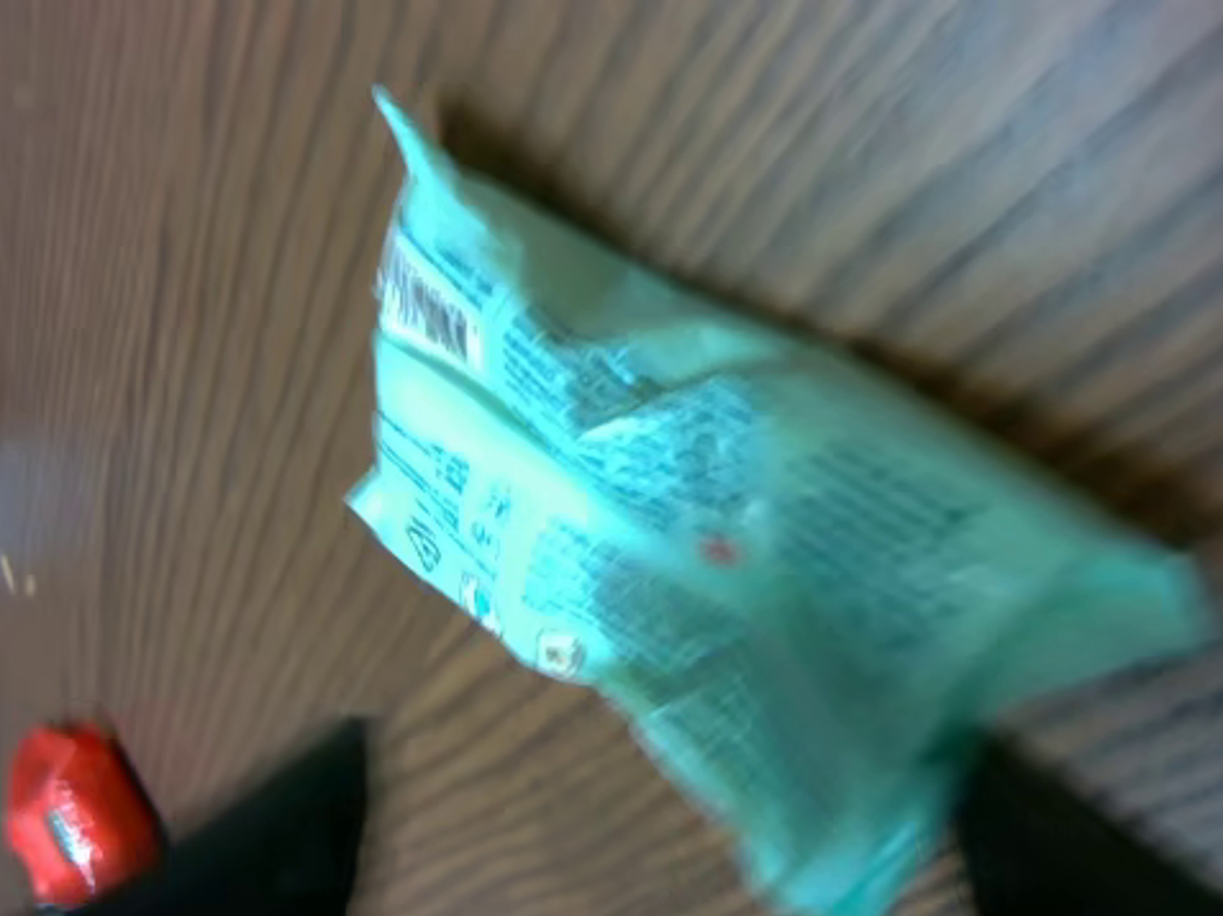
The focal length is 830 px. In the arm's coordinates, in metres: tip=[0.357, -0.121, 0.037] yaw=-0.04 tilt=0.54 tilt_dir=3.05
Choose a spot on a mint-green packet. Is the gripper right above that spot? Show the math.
Mint-green packet: pixel (739, 542)
Going straight down, the gripper lands at: (736, 672)
Gap right in the picture: about -0.002 m
Gap up in the picture: about 0.018 m
Picture right, in the arm's axes = (cos(yaw), sin(yaw)) = (cos(-0.04), sin(-0.04)) = (0.999, -0.040)
Picture up, in the arm's axes = (-sin(yaw), cos(yaw)) = (0.040, 0.999)
Move = gap right * picture right + gap up * picture up = -0.002 * (0.999, -0.040) + 0.018 * (0.040, 0.999) = (-0.001, 0.018) m
Goal = tip + move = (0.357, -0.121) + (-0.001, 0.018) = (0.356, -0.103) m
Distance to move = sqrt((-0.001)^2 + 0.018^2) = 0.018 m
Lined up (within 0.02 m)? 0.018 < 0.02, so yes
